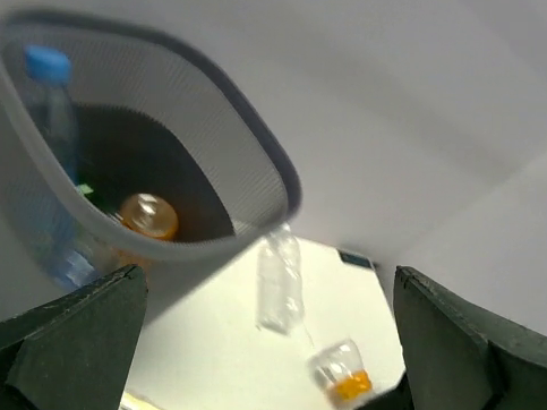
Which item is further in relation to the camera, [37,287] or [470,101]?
[470,101]

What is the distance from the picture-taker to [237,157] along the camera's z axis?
496mm

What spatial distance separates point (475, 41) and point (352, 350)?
517 mm

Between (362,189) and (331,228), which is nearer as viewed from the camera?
(362,189)

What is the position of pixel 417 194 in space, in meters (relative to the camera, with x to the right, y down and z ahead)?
(0.293, -0.021, 0.899)

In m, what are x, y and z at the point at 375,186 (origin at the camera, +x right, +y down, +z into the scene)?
(0.196, -0.035, 0.852)

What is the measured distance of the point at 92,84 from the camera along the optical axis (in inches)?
17.85

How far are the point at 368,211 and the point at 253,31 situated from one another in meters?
0.47

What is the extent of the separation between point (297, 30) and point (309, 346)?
496mm

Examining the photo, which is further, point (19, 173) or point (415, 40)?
point (415, 40)

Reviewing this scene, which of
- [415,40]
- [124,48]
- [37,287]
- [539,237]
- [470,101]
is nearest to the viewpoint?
[37,287]

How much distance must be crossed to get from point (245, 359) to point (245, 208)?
0.907 ft

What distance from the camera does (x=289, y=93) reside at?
638 mm

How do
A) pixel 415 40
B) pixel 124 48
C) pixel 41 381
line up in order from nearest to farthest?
pixel 41 381 < pixel 124 48 < pixel 415 40

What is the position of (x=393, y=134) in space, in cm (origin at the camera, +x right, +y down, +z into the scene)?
(20.3, -11.9, 75.1)

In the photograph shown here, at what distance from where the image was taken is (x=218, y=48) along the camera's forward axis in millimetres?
561

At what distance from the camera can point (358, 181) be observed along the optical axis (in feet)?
2.71

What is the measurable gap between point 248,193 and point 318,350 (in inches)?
15.43

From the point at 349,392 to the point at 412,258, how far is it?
1.440 ft

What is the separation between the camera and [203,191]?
52.7 centimetres

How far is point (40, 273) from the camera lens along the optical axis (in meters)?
0.34

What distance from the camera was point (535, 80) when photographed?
28.49 inches

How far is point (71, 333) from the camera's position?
9.8 centimetres
